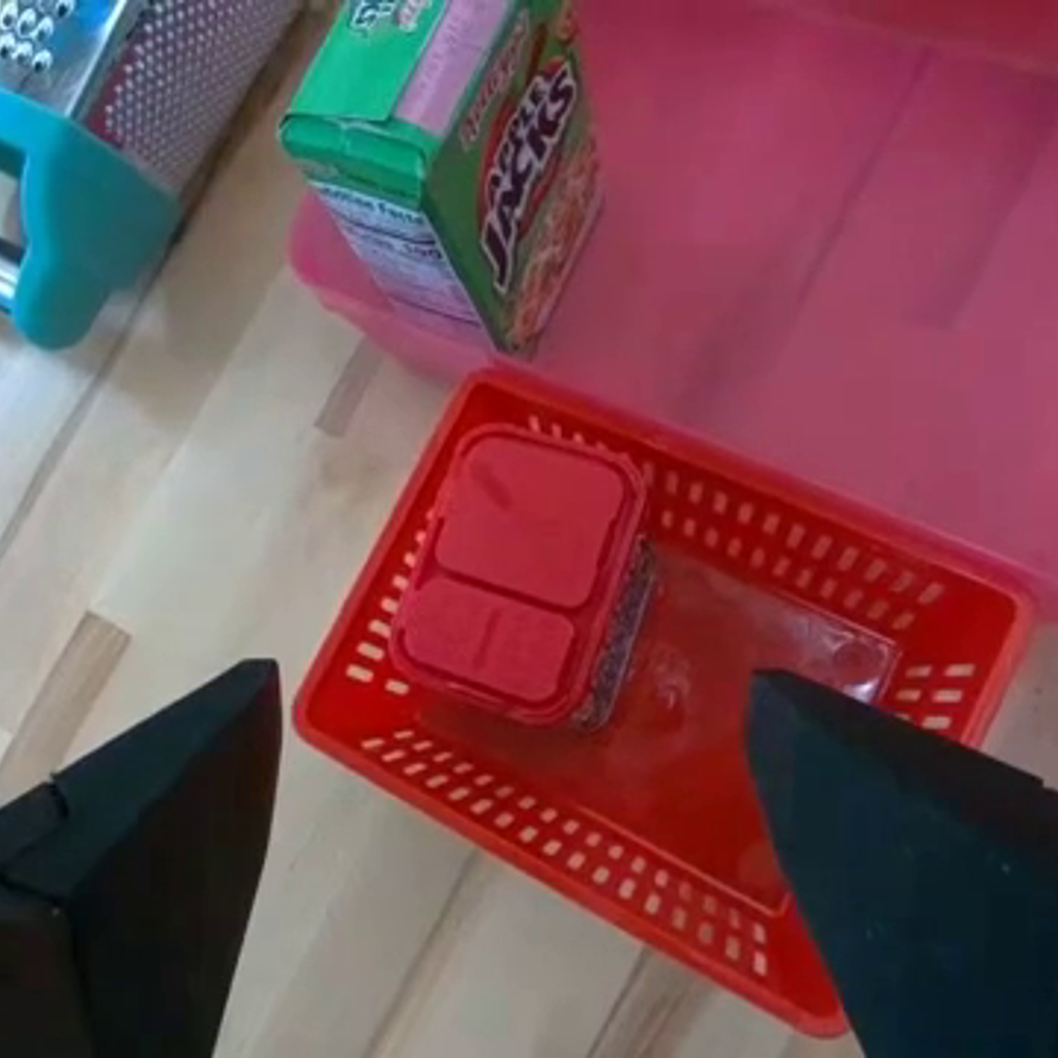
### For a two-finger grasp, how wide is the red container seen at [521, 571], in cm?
4.6 centimeters.

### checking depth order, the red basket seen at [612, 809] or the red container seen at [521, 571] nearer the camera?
The red container.

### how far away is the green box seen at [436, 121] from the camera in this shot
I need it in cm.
21.0 centimeters.

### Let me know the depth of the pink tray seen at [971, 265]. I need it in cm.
29.2 centimeters.

